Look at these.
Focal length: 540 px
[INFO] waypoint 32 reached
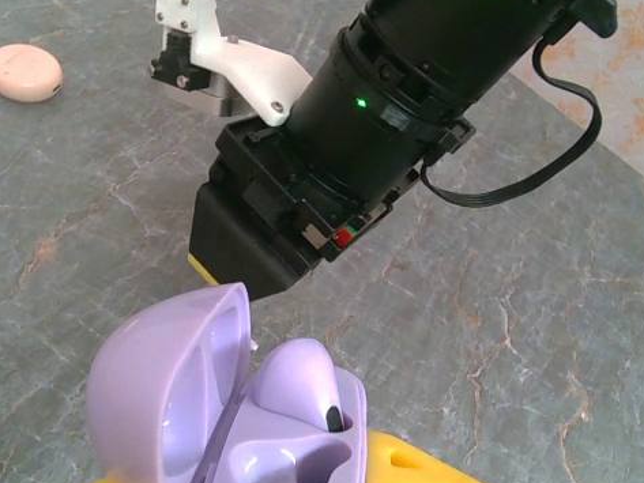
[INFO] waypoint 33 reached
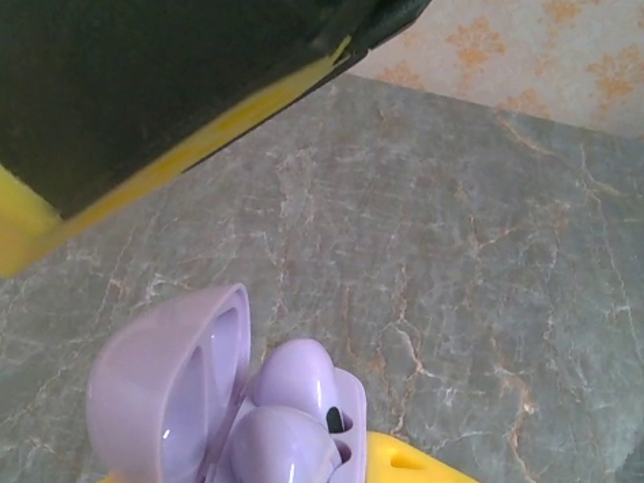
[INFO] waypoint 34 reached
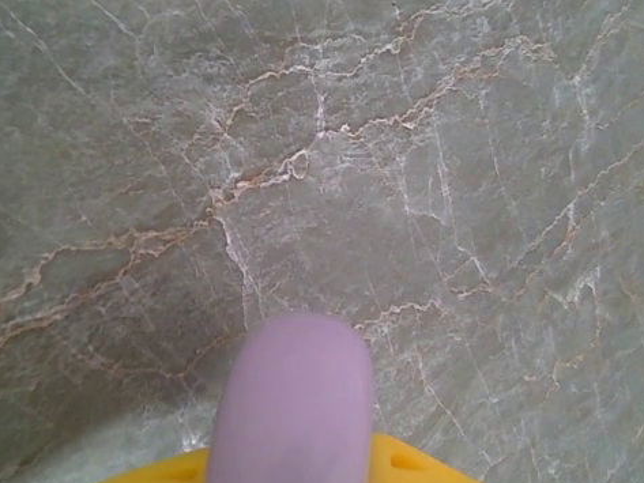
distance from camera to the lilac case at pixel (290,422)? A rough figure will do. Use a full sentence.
Measured from the camera, the lilac case at pixel (290,422) is 60 mm away.
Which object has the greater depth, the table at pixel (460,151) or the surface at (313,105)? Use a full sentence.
Looking at the table at pixel (460,151) and the surface at (313,105), the one further back is the table at pixel (460,151).
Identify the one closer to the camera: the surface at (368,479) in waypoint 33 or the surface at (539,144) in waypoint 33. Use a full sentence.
Weighing the surface at (368,479) in waypoint 33 against the surface at (539,144) in waypoint 33 for camera distance, the nearer is the surface at (368,479) in waypoint 33.
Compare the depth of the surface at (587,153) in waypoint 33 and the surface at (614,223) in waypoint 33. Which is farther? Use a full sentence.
Of the surface at (587,153) in waypoint 33 and the surface at (614,223) in waypoint 33, the more distant from the viewpoint is the surface at (587,153) in waypoint 33.
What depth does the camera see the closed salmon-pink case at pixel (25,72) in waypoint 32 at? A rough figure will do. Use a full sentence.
The camera sees the closed salmon-pink case at pixel (25,72) in waypoint 32 at a depth of 362 mm.
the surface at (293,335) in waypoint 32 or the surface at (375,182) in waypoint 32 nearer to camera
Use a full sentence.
Between the surface at (375,182) in waypoint 32 and the surface at (293,335) in waypoint 32, the nearer to the camera turns out to be the surface at (375,182) in waypoint 32.
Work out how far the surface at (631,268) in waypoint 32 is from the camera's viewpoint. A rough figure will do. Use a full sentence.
Relative to the camera, the surface at (631,268) in waypoint 32 sits at a depth of 488 mm.
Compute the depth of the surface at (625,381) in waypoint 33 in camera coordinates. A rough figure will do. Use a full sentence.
From the lens, the surface at (625,381) in waypoint 33 is about 343 mm away.
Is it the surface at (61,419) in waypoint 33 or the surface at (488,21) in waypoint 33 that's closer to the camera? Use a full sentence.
The surface at (61,419) in waypoint 33 and the surface at (488,21) in waypoint 33 differ in depth, and the closer of them is the surface at (61,419) in waypoint 33.
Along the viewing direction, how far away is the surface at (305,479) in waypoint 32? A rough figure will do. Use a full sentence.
The surface at (305,479) in waypoint 32 sits 72 mm from the camera.
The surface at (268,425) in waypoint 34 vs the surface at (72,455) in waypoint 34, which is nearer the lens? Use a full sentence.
Looking at the surface at (268,425) in waypoint 34 and the surface at (72,455) in waypoint 34, the camera sits closer to the surface at (268,425) in waypoint 34.
